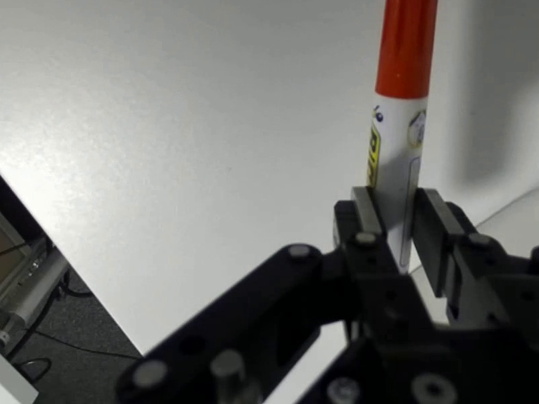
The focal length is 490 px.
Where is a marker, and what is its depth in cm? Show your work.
Location: (400, 105)
Endpoints: (372, 116), (424, 121)
Size in the image = sqrt((424 - 372)^2 + (121 - 116)^2) = 52 px
True size ≈ 1.6 cm
Distance from the camera = focal length * true size / size in the image = 490 * 1.6 / 52 = 15.1 cm
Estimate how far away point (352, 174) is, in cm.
23.2
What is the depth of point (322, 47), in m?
0.203
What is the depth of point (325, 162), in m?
0.229
